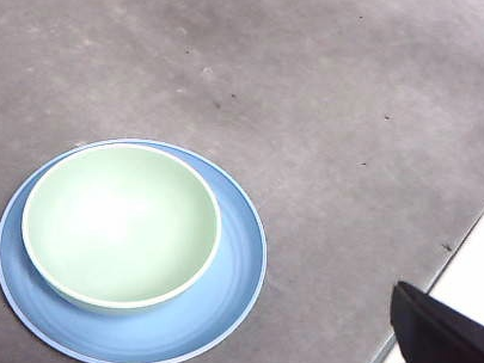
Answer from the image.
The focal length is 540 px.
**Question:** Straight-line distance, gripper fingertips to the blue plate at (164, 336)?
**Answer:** 27.5cm.

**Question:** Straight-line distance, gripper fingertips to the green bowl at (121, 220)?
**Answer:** 32.2cm.

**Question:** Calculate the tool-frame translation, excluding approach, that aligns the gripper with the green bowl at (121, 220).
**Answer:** 5.9cm left / 12.1cm down.

